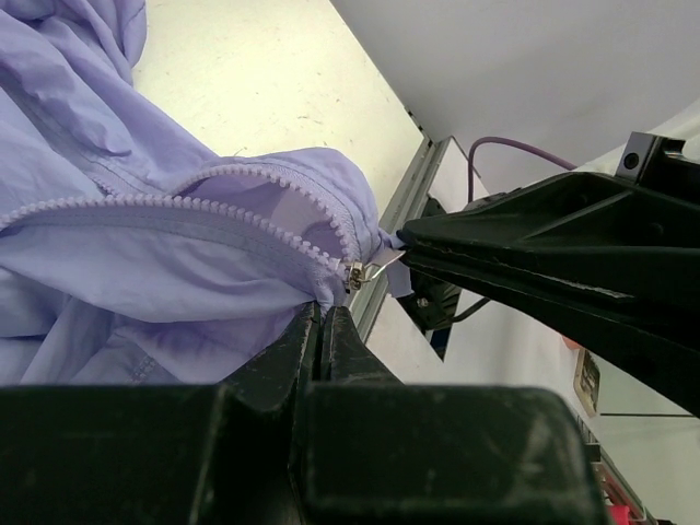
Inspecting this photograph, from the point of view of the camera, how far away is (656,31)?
545 mm

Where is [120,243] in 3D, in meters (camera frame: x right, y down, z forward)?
(-0.088, -0.009, 0.170)

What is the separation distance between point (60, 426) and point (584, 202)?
17.7cm

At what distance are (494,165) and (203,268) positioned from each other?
69.3cm

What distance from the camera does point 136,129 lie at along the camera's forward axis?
9.92 inches

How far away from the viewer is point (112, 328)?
7.75 inches

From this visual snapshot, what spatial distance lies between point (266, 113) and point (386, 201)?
0.183 meters

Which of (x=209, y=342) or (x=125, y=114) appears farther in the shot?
(x=125, y=114)

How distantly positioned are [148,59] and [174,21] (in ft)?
0.201

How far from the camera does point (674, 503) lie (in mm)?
1974

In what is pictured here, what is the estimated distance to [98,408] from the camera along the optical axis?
3.4 centimetres

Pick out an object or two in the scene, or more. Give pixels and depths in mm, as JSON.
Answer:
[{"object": "jacket fabric", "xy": [164, 273], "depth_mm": 167}, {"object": "metal zipper slider", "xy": [356, 273], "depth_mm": 147}]

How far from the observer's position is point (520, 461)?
0.031m

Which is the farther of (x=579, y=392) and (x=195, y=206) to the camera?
(x=579, y=392)

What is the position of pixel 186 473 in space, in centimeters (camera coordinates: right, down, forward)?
(-1.3, 1.7, 3.5)

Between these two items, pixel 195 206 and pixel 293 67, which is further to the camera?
pixel 293 67

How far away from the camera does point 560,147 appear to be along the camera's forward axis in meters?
0.686

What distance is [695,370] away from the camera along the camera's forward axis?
0.390 feet
